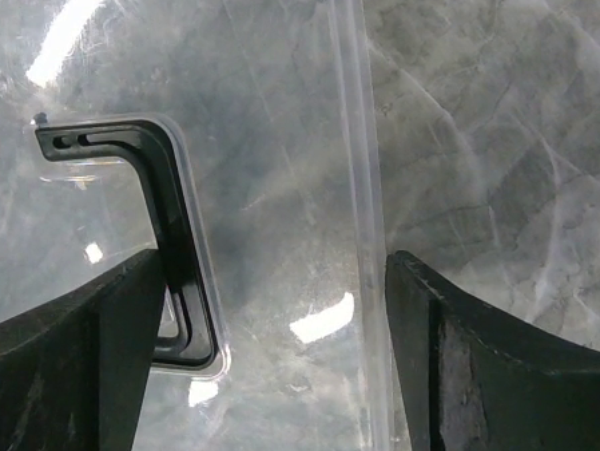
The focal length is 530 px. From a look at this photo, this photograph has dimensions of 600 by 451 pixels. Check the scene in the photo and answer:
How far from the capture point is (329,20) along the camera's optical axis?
12.7cm

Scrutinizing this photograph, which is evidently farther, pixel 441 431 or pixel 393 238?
pixel 393 238

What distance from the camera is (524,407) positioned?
0.197 ft

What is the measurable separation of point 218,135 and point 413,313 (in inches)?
2.89

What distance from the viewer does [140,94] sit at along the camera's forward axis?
0.484 ft

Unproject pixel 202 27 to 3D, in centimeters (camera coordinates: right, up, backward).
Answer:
(-2.6, 5.2, -13.5)

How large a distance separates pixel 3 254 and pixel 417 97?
0.155 meters

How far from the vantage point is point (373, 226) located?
14.9 cm

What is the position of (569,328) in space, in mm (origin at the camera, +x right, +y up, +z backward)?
(76, -29, -149)

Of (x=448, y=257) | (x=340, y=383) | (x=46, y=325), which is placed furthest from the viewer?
(x=340, y=383)

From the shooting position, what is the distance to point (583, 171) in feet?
0.423

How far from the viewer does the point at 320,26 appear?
0.128m

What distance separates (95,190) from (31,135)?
26 mm

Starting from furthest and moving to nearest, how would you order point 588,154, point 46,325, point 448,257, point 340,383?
1. point 340,383
2. point 448,257
3. point 588,154
4. point 46,325

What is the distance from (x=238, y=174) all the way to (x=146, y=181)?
2.8 cm

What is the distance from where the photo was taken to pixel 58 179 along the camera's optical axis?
168mm

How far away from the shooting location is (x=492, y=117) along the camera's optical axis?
128 millimetres

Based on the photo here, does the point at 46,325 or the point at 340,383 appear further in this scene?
the point at 340,383

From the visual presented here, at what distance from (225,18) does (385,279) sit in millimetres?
82

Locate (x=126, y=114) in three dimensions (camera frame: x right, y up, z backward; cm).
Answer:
(-5.1, 3.3, -15.2)

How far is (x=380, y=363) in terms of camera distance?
17.0cm

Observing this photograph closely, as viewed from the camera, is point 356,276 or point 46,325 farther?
point 356,276

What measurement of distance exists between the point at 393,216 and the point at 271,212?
35 millimetres
